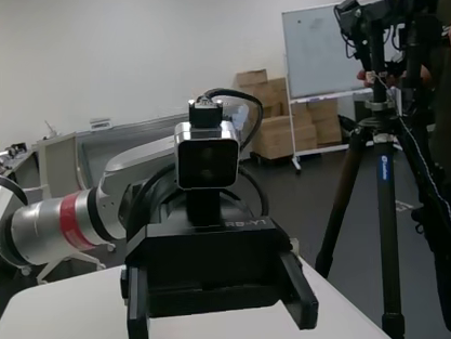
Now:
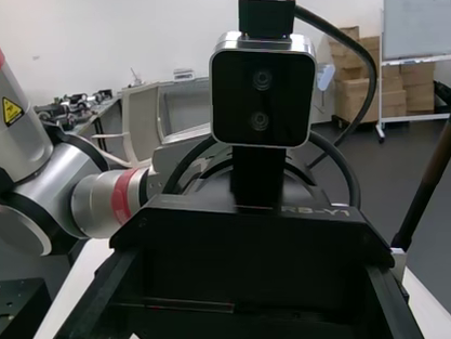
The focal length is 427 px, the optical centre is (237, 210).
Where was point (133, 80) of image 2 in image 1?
[48, 132]
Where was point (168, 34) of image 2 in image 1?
[81, 84]
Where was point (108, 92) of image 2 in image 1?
[22, 146]
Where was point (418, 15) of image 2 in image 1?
[316, 58]
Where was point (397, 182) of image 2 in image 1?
[317, 210]
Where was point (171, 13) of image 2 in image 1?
[83, 64]
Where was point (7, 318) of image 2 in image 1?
out of view
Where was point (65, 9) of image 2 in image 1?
out of view
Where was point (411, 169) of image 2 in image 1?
[328, 196]
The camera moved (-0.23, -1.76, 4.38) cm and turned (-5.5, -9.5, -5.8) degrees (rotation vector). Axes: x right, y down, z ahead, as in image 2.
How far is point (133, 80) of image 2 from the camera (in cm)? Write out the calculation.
In image 1: (48, 132)
Lens distortion: small
With the camera's turn undone = (48, 132) rotated by (5.5, 9.5, 5.8) degrees = (135, 80)
Disparity in x = 135 − 133 = 2 px, too small to triangulate
Estimated depth ≈ 452.3 cm
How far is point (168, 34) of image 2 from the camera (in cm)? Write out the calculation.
In image 1: (81, 84)
Lens distortion: small
With the camera's turn undone = (81, 84) rotated by (5.5, 9.5, 5.8) degrees = (169, 33)
Disparity in x = 169 − 168 = 1 px, too small to triangulate
Estimated depth ≈ 440.7 cm
